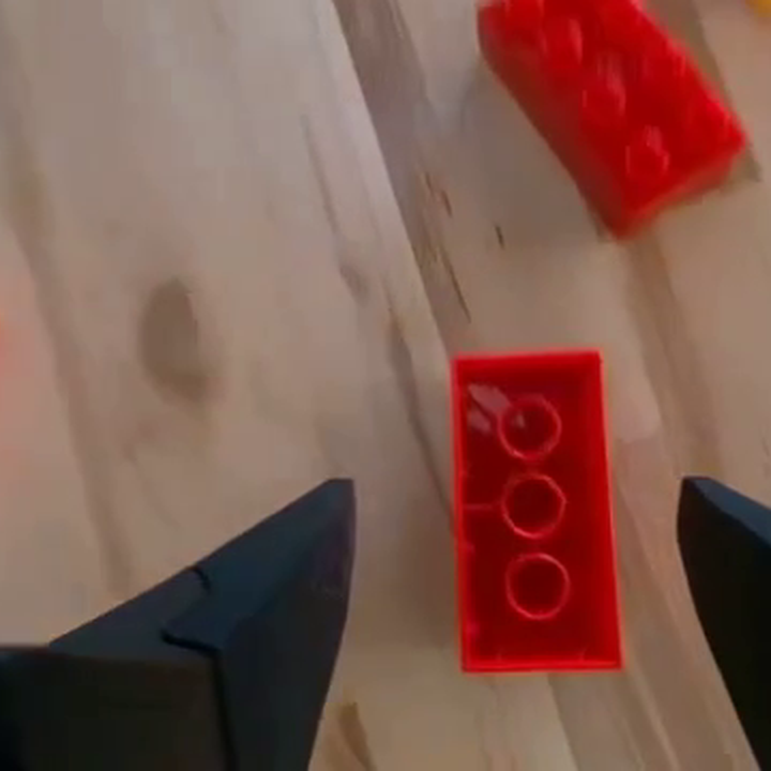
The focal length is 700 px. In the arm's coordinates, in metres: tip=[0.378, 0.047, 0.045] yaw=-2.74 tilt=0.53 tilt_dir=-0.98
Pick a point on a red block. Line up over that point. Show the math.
Red block: at (534, 500)
Spot straight below the gripper: (528, 506)
Gap right in the picture: about 0.002 m
Gap up in the picture: about 0.001 m
Picture right, in the arm's axes = (cos(yaw), sin(yaw)) = (cos(-2.74), sin(-2.74)) = (-0.920, -0.391)
Picture up, in the arm's axes = (-sin(yaw), cos(yaw)) = (0.391, -0.920)
Move = gap right * picture right + gap up * picture up = 0.002 * (-0.920, -0.391) + 0.001 * (0.391, -0.920) = (-0.001, -0.002) m
New position = tip + move = (0.378, 0.047) + (-0.001, -0.002) = (0.377, 0.045) m
Length of the move = sqrt((-0.001)^2 + (-0.002)^2) = 0.002 m
Already lined up (within 0.02 m)? 0.002 < 0.02, so yes
